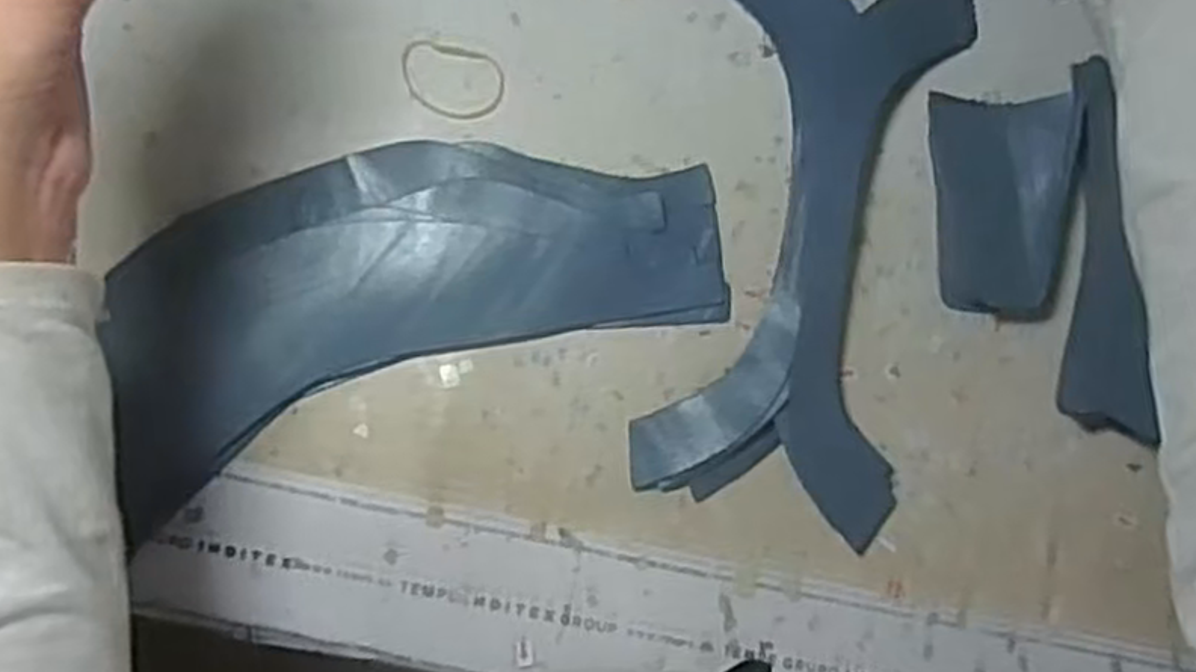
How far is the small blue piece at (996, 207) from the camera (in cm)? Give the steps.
Edge pixels: (1009, 103), (1009, 323)
Actual size ≈ 9.9 cm
Size in the image = 323 − 103 = 220 px
Focal length ≈ 1140 px
Depth = focal length × actual size / size in the image = 1140 × 9.9 / 220 = 51.3 cm
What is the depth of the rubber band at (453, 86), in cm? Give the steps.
Edge pixels: (403, 80), (504, 80)
Actual size ≈ 4.5 cm
Size in the image = 504 − 403 = 101 px
Depth = focal length × actual size / size in the image = 1140 × 4.5 / 101 = 50.8 cm
